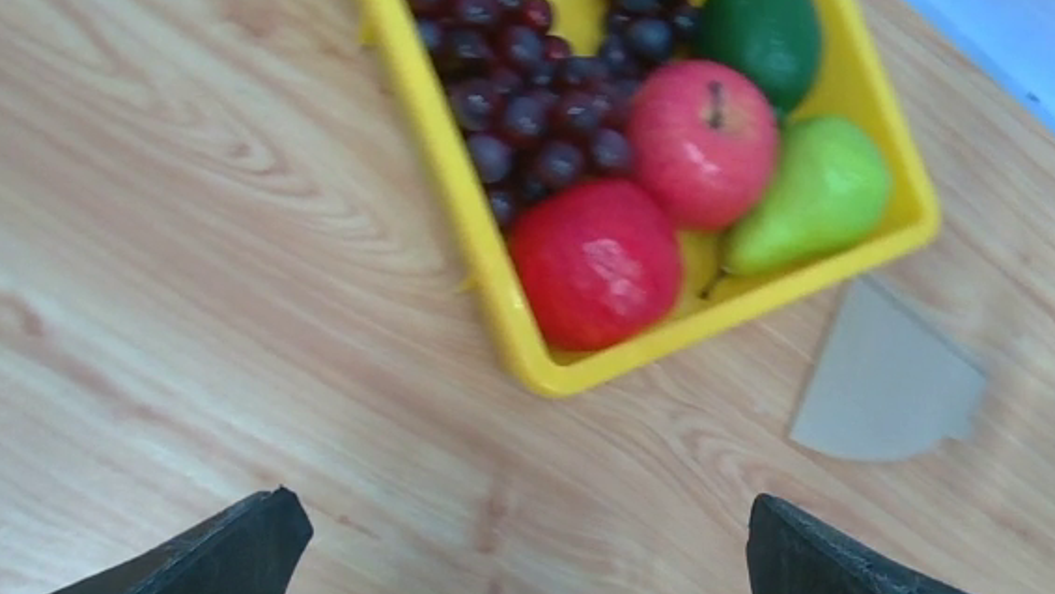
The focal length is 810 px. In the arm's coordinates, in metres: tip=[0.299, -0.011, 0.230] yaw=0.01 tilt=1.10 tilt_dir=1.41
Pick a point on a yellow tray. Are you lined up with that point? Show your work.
Yellow tray: pixel (852, 92)
Spot straight below the gripper: (350, 539)
Error right in the picture ≈ 0.235 m
Error up in the picture ≈ 0.232 m
Picture right, in the arm's axes = (cos(yaw), sin(yaw)) = (cos(0.01), sin(0.01)) = (1.000, 0.010)
Picture up, in the arm's axes = (-sin(yaw), cos(yaw)) = (-0.010, 1.000)
Move = error right × picture right + error up × picture up = 0.235 × (1.000, 0.010) + 0.232 × (-0.010, 1.000) = (0.233, 0.234) m
New position = tip + move = (0.299, -0.011) + (0.233, 0.234) = (0.532, 0.223) m
Length of the move = √(0.233² + 0.234²) = 0.330 m
Lined up (within 0.02 m)? 0.330 ≥ 0.02, so no
